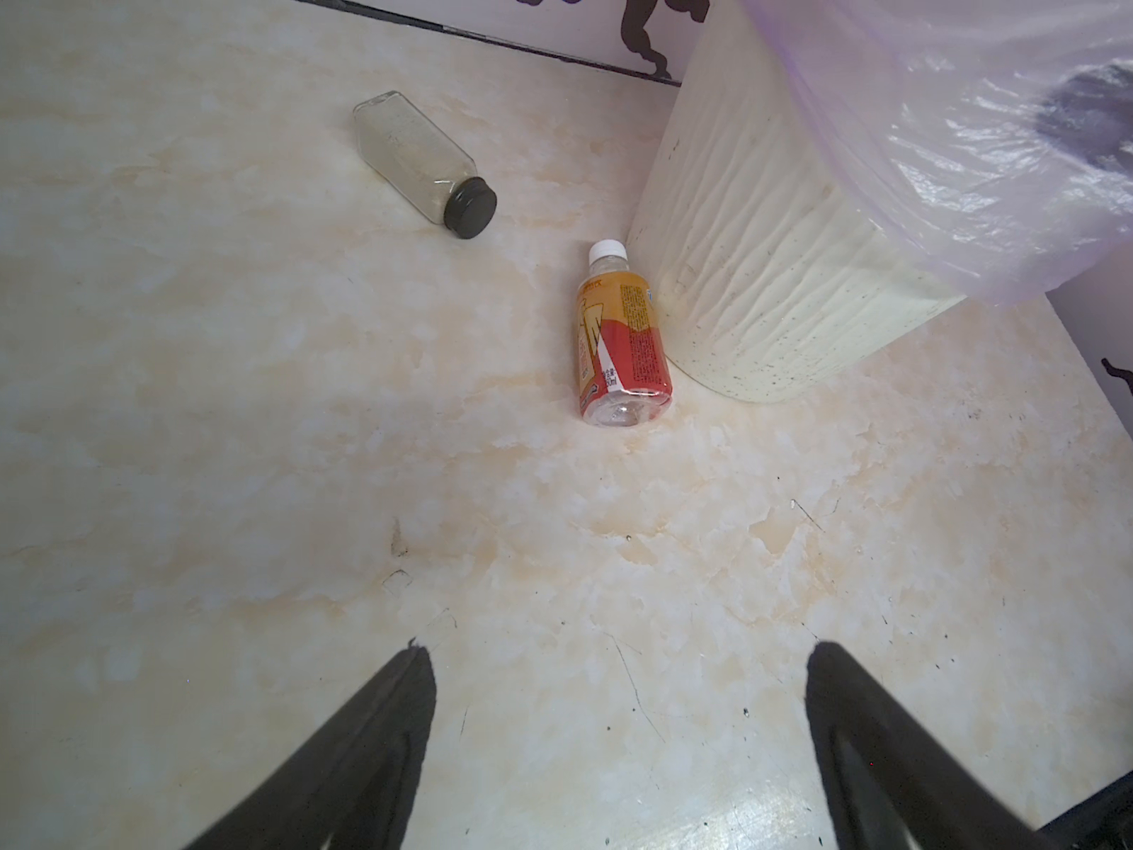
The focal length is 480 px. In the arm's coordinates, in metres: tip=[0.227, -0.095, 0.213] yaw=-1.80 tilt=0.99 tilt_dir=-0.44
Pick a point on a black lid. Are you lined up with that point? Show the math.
Black lid: at (469, 210)
Spot straight below the gripper: (505, 677)
Gap right in the image ≈ -0.058 m
Gap up in the image ≈ 0.281 m
Image right, in the arm's axes = (cos(yaw), sin(yaw)) = (cos(-1.80), sin(-1.80)) = (-0.227, -0.974)
Image up, in the arm's axes = (-sin(yaw), cos(yaw)) = (0.974, -0.227)
Move = gap right × image right + gap up × image up = -0.058 × (-0.227, -0.974) + 0.281 × (0.974, -0.227) = (0.287, -0.007) m
Goal = tip + move = (0.227, -0.095) + (0.287, -0.007) = (0.514, -0.102) m
Length of the move = √(0.287² + (-0.007)²) = 0.287 m
Lined up (within 0.02 m)? 0.287 ≥ 0.02, so no
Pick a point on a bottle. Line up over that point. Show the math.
Bottle: at (407, 149)
Spot straight below the gripper: (505, 677)
Gap right in the image ≈ -0.105 m
Gap up in the image ≈ 0.313 m
Image right, in the arm's axes = (cos(yaw), sin(yaw)) = (cos(-1.80), sin(-1.80)) = (-0.227, -0.974)
Image up, in the arm's axes = (-sin(yaw), cos(yaw)) = (0.974, -0.227)
Move = gap right × image right + gap up × image up = -0.105 × (-0.227, -0.974) + 0.313 × (0.974, -0.227) = (0.329, 0.031) m
Goal = tip + move = (0.227, -0.095) + (0.329, 0.031) = (0.556, -0.064) m
Length of the move = √(0.329² + 0.031²) = 0.330 m
Lined up before moving (within 0.02 m)? 0.330 ≥ 0.02, so no
